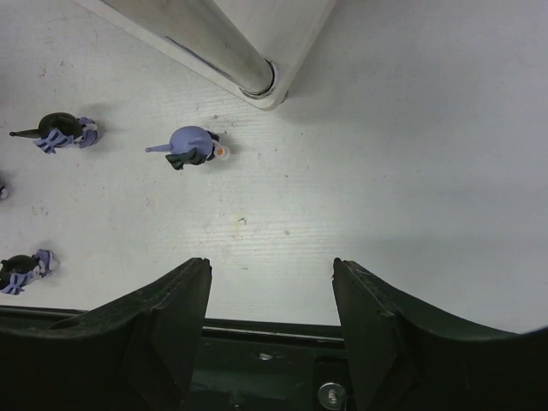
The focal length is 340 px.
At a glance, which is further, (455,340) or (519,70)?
(519,70)

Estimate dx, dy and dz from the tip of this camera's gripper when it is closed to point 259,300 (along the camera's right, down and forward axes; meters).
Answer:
(-0.010, 0.078, 0.191)

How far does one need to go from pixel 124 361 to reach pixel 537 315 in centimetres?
34.9

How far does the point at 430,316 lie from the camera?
7.9 cm

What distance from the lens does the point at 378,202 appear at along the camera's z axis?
0.302m

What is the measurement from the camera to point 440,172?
0.287 meters

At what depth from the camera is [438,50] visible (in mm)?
273

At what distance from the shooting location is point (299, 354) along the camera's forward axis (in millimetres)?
341

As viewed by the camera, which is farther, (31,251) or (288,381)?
(31,251)

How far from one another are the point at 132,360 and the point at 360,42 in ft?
0.966

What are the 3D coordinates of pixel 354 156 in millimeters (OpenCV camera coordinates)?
(74, -43, 300)

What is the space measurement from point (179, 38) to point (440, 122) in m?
0.236

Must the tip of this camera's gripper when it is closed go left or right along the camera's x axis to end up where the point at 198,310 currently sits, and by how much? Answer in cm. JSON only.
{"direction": "left", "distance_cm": 2.4}

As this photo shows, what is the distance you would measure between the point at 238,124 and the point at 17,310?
36.2 centimetres

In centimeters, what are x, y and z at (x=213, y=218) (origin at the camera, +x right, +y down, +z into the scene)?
(-5.8, 1.4, 33.6)

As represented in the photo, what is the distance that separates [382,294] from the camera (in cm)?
9.5

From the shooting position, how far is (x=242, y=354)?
13.96 inches

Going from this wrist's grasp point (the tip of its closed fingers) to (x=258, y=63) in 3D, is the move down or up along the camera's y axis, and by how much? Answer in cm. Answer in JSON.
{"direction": "up", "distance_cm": 10.2}

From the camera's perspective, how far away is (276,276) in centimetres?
33.2

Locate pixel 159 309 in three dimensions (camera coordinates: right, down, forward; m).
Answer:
(-0.028, 0.026, 0.083)

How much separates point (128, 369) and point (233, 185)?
0.877 ft

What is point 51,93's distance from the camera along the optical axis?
13.91 inches

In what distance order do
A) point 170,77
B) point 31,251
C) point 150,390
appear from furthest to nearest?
point 31,251 → point 170,77 → point 150,390

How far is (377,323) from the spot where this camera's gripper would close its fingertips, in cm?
7.1

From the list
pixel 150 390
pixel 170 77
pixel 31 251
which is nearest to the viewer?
pixel 150 390

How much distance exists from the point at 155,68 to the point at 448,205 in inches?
11.79

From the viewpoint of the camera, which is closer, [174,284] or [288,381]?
[174,284]
